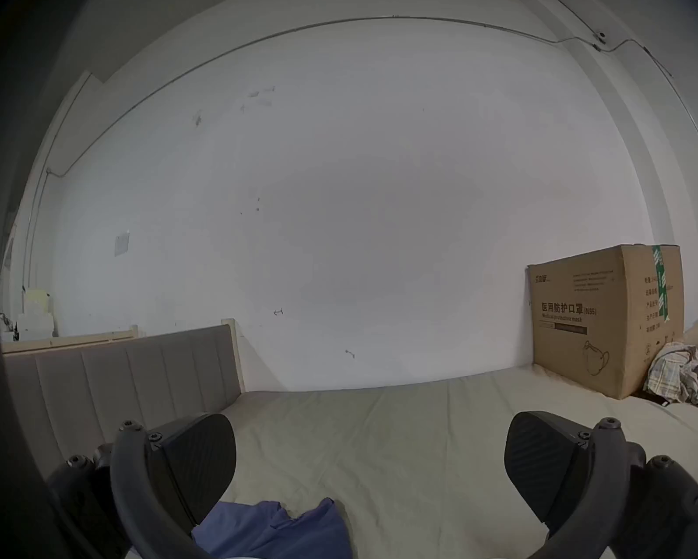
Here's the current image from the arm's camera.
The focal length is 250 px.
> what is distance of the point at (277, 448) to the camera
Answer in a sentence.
The camera sees the point at (277, 448) at a depth of 23.3 in.
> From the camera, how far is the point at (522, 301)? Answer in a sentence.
Relative to the camera, the point at (522, 301) sits at a depth of 40.4 in.
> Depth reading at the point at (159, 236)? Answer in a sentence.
Seen from the camera, the point at (159, 236) lies at a depth of 52.8 in.
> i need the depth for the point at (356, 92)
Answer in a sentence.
The distance between the camera and the point at (356, 92) comes out to 48.7 in.
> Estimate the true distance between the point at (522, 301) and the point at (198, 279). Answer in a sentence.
The real-world distance between the point at (522, 301) and the point at (198, 279) is approximately 68.6 in.
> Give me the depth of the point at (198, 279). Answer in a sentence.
The photo places the point at (198, 279) at a depth of 49.9 in.
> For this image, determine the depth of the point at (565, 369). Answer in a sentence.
From the viewpoint of this photo, the point at (565, 369) is 28.2 in away.
